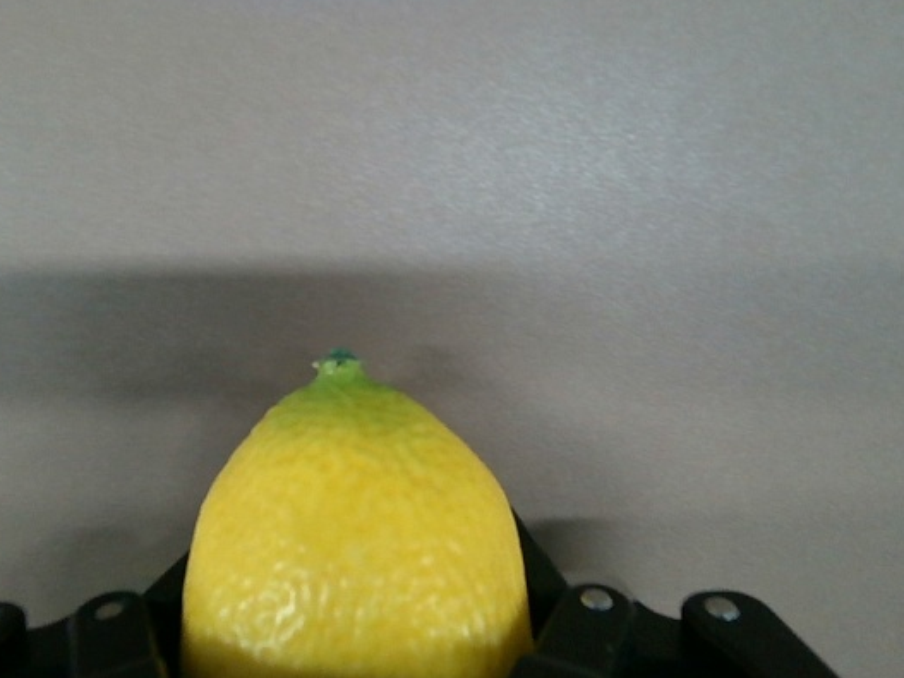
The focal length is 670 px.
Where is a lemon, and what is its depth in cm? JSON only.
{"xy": [357, 565], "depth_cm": 9.5}
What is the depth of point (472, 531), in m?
0.105
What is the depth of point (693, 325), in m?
0.145
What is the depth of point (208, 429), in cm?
14.6
